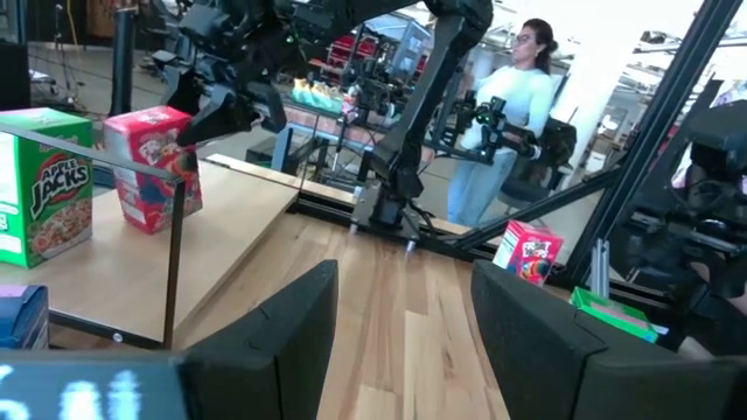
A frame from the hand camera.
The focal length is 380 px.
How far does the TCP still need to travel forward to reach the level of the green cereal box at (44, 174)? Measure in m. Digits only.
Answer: 0.201
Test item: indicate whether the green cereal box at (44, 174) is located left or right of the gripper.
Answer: left
